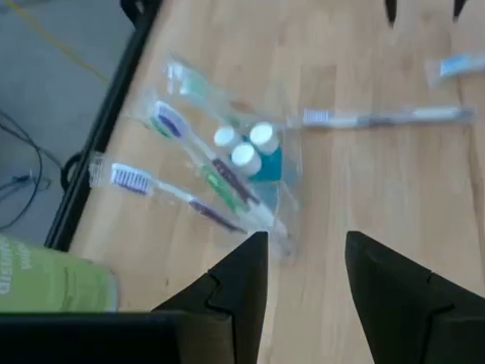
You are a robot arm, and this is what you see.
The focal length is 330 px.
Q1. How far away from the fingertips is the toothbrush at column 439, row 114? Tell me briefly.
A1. 31.8 cm.

